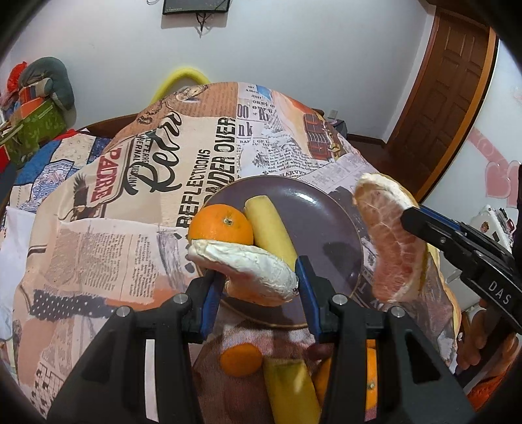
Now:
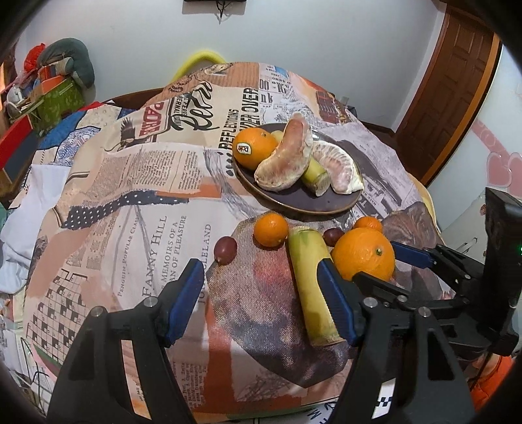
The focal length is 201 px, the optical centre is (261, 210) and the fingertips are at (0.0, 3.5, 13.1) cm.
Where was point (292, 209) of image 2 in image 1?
[265, 324]
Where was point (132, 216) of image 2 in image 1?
[86, 331]
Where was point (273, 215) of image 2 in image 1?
[240, 350]
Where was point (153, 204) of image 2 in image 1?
[104, 317]
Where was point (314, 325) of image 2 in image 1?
out of view
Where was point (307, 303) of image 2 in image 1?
out of view
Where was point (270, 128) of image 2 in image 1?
[242, 192]
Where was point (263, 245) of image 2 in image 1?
[232, 375]
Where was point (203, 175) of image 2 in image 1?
[157, 273]
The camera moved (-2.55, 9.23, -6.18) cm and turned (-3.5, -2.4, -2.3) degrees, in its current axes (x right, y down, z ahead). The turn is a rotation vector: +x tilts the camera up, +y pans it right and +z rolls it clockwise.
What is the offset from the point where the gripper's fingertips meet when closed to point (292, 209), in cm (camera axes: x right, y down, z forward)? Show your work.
Match in image 1: (265, 324)
Lens distortion: too large to triangulate
Estimated depth ≈ 22.0 cm
Right of the camera = (x − centre x) × depth / focal length = (292 − 261) × 22.0 / 201 = 3.4 cm
Down from the camera = (y − centre y) × depth / focal length = (209 − 210) × 22.0 / 201 = -0.1 cm
From the fingertips = (right, down, depth) − fingertips = (3.4, -0.1, 22.0) − (0.0, 3.5, 13.1) = (3.4, -3.6, 8.9) cm
If I closed now, would that point be between the fingertips? no
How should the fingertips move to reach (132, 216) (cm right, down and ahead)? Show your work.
Match in image 1: (86, 331)
Lens distortion: too large to triangulate
Estimated depth ≈ 18.0 cm
Right of the camera ≈ -13.6 cm
Down from the camera ≈ 0.7 cm
From the fingertips = (right, down, depth) − fingertips = (-13.6, 0.7, 18.0) − (0.0, 3.5, 13.1) = (-13.6, -2.8, 4.9) cm
If I closed now, would that point be between the fingertips? no
